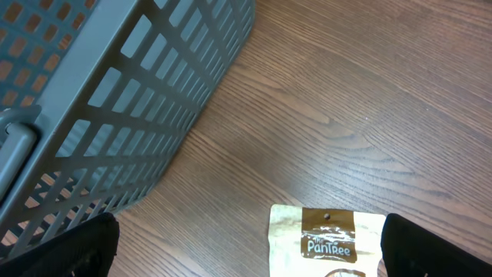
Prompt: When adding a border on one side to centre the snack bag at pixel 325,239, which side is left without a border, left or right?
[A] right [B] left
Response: B

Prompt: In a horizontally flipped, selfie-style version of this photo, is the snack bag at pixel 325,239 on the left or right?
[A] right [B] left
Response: B

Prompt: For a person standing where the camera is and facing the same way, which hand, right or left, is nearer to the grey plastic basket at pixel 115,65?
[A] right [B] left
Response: B

